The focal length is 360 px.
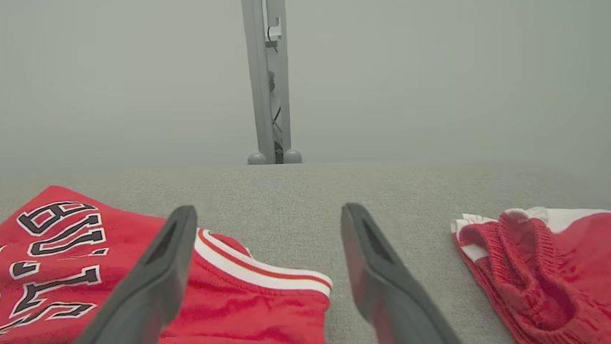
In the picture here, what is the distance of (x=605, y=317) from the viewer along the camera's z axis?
21.6 cm

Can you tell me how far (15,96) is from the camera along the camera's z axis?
2.185 feet

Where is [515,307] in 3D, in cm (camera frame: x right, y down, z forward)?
(13.1, 8.5, 23.5)

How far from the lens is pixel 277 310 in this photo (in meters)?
0.21

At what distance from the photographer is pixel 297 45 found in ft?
2.19

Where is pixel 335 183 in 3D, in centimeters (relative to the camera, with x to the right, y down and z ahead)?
(3.2, 1.3, 41.3)

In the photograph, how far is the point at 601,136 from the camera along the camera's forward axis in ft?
2.52

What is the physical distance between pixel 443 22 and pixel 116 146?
68.2cm

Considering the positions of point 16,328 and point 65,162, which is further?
point 65,162

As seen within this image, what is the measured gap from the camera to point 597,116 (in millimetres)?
749

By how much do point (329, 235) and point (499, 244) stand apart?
13.1 cm

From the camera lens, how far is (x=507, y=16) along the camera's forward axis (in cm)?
65.5

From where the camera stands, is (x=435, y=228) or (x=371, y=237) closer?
(x=371, y=237)

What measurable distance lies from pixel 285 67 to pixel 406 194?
0.40m

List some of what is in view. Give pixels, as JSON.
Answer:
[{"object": "ribbed band", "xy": [526, 279]}]

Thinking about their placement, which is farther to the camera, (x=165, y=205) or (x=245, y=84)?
(x=245, y=84)

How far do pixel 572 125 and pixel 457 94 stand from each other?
0.24 metres

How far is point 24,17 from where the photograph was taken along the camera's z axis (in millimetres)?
602
